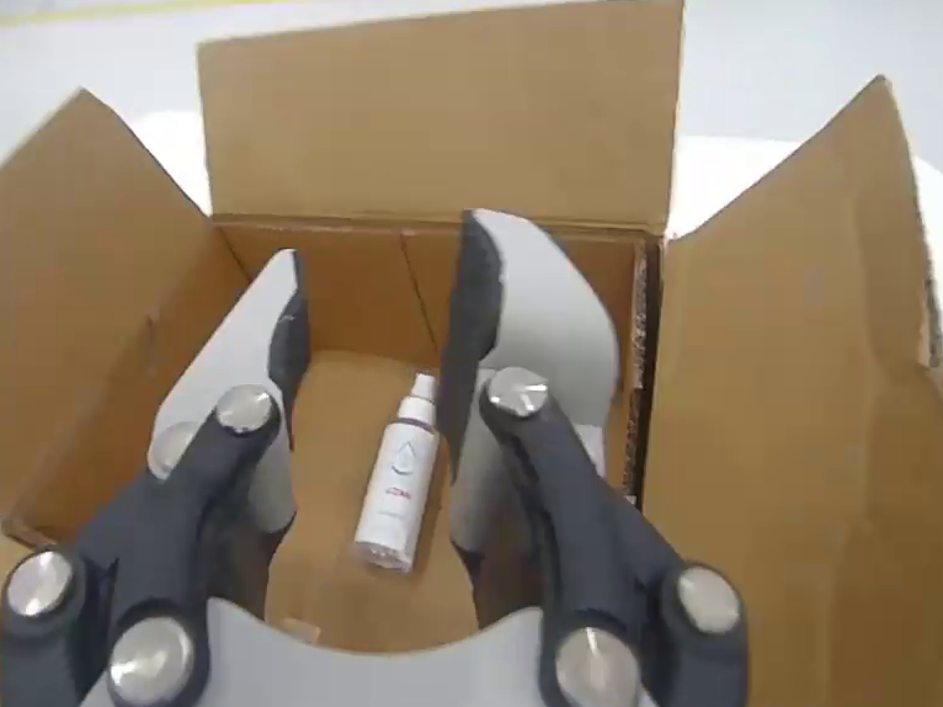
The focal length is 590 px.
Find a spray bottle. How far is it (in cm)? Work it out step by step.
Location: (399, 474)
Edges: (380, 567), (423, 374)
Span in the image = √((423 - 380)² + (567 - 374)²) = 198 px
Real span ≈ 13.3 cm
Depth = focal length · real span / span in the image = 590 · 13.3 / 198 = 39.6 cm
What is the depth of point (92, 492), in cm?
35.1
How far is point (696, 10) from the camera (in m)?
1.71
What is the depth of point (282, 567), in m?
0.40
